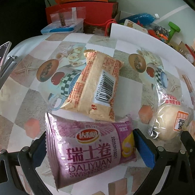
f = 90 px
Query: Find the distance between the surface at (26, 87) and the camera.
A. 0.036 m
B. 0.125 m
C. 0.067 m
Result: B. 0.125 m
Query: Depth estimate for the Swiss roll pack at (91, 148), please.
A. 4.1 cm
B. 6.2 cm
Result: B. 6.2 cm
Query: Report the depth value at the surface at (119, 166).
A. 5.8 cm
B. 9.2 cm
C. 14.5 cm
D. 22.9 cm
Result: B. 9.2 cm
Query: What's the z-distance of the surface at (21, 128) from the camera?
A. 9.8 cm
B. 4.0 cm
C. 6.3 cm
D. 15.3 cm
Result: A. 9.8 cm
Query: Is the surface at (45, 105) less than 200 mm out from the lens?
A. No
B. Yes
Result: B. Yes
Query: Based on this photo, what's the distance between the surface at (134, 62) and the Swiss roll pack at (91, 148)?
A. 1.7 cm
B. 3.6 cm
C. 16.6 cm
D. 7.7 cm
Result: C. 16.6 cm
